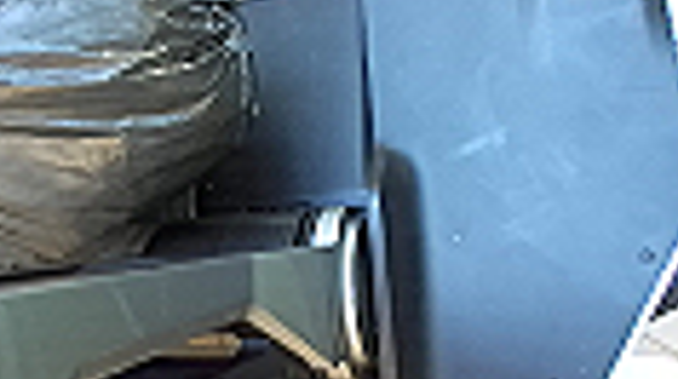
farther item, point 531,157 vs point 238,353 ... point 531,157
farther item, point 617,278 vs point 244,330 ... point 617,278
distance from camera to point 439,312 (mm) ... 395
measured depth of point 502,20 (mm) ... 428
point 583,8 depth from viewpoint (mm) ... 409
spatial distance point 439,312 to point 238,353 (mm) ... 164
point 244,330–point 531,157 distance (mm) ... 252
